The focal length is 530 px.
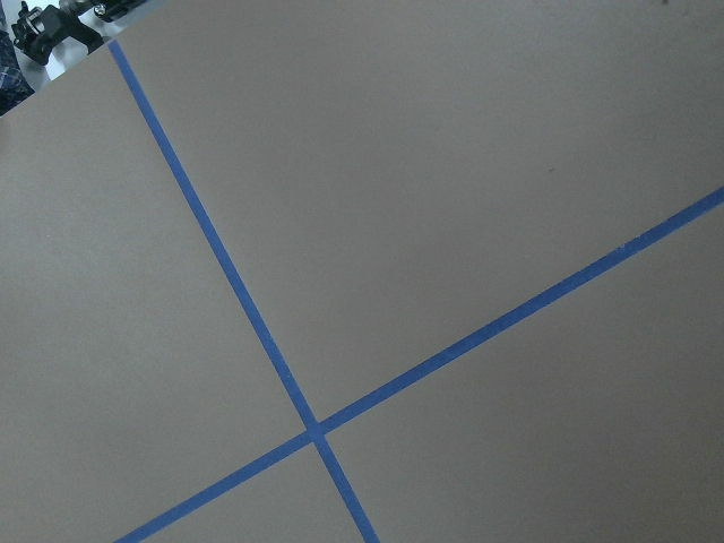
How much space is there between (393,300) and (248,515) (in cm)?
20.1

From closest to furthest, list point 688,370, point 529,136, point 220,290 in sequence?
point 688,370
point 529,136
point 220,290

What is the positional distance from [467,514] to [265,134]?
0.34 meters

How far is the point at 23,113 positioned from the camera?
0.48m

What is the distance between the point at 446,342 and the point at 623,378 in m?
0.13

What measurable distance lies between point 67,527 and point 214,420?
0.16m

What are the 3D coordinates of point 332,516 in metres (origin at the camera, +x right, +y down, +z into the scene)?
(-0.023, 0.182, 0.397)

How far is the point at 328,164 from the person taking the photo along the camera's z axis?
428 mm

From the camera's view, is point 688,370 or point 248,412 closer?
point 688,370

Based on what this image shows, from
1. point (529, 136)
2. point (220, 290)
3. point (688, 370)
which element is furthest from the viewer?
point (220, 290)

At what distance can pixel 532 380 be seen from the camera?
0.38 m

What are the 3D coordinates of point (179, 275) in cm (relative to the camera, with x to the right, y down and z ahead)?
(-15.3, 0.1, 44.0)

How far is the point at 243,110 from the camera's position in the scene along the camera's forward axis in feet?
1.47

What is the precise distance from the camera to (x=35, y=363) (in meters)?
0.45

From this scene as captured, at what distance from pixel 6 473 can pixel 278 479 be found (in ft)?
0.80

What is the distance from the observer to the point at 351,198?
1.383 feet

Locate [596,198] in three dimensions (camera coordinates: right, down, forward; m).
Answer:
(0.173, -0.056, 0.390)

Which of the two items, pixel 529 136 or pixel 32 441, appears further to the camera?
pixel 32 441

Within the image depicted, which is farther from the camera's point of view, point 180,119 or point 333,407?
point 180,119

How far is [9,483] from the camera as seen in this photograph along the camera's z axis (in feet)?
1.46

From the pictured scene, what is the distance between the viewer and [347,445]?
1.314 ft

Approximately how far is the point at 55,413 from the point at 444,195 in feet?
1.22

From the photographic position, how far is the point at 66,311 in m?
0.45
